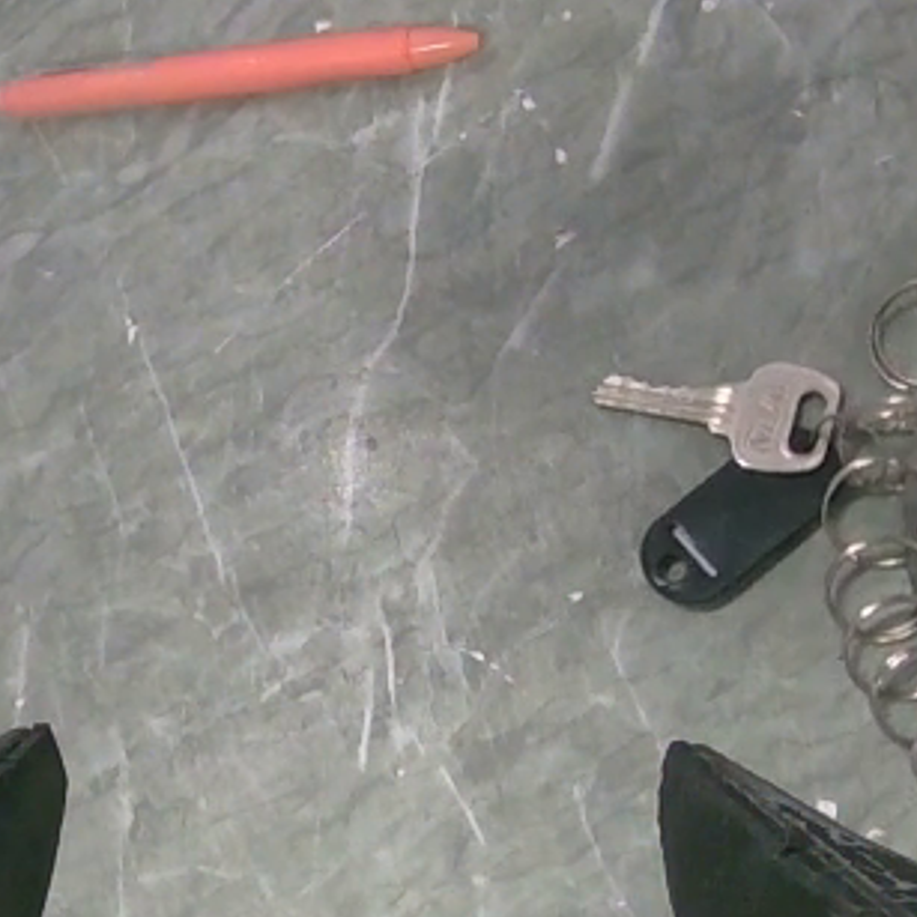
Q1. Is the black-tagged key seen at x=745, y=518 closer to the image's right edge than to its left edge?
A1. yes

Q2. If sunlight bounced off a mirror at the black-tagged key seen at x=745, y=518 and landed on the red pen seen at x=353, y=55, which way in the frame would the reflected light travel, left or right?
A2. left

